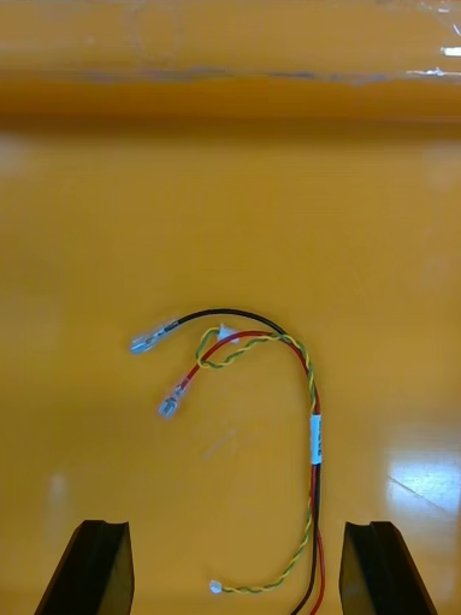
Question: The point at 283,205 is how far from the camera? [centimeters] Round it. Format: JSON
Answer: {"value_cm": 18}

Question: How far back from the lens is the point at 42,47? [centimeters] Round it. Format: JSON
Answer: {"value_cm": 10}

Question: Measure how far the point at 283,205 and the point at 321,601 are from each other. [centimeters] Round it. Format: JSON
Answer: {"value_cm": 20}

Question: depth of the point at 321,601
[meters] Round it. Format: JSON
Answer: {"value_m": 0.24}

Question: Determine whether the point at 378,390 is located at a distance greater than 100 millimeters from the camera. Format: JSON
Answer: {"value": true}

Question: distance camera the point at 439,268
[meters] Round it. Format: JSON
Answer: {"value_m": 0.18}

